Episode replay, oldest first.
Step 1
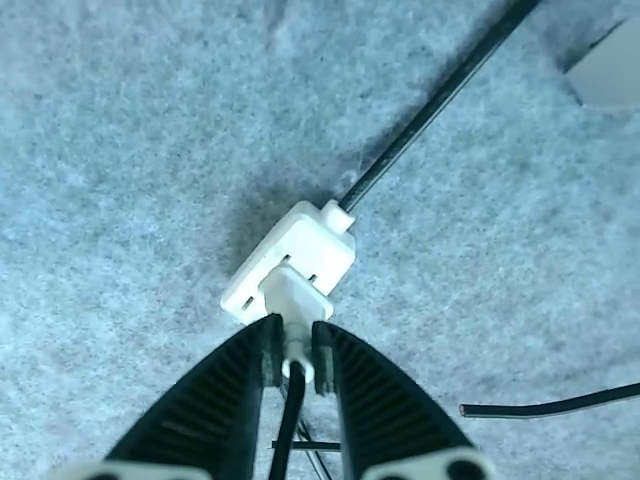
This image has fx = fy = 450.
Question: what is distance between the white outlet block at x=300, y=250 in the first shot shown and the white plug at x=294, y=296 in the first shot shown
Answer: 22 millimetres

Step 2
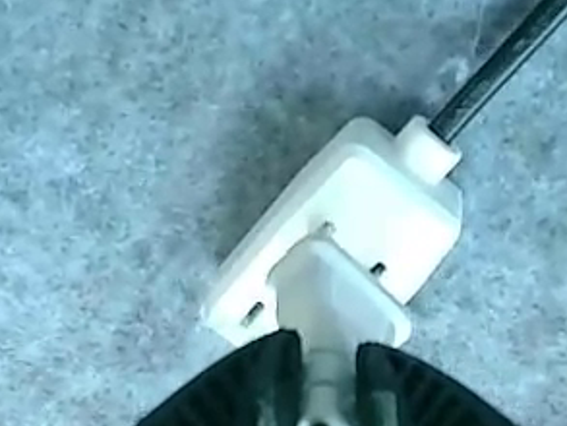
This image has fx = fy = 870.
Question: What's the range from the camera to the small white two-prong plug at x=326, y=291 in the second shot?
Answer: 142 millimetres

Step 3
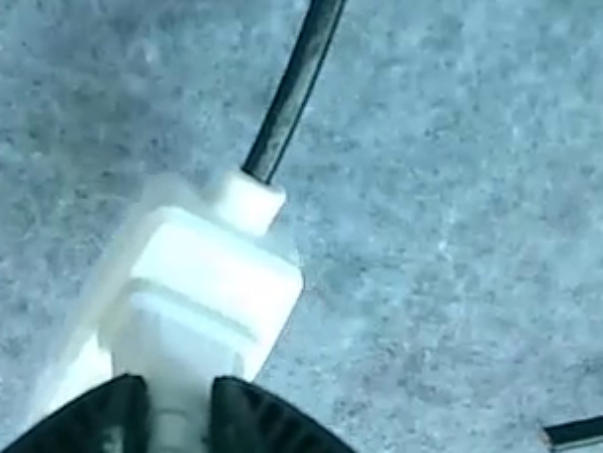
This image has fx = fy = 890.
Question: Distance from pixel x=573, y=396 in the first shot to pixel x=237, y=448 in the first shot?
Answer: 173 millimetres

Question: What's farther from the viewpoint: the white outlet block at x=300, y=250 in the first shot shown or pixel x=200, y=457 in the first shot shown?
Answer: The white outlet block at x=300, y=250 in the first shot shown

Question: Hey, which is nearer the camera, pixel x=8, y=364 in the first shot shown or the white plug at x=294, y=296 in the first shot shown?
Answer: The white plug at x=294, y=296 in the first shot shown

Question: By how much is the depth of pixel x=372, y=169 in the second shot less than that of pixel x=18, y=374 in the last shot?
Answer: 45 millimetres

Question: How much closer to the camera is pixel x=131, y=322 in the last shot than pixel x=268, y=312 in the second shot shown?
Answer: 24 millimetres

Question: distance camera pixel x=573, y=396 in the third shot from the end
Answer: 200 millimetres

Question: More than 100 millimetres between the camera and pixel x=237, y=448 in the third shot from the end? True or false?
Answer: False

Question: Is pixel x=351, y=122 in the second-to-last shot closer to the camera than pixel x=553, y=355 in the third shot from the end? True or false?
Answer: True

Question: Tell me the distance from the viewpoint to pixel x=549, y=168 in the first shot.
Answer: 157 millimetres

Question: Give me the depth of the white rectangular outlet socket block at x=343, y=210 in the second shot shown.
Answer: 155 millimetres

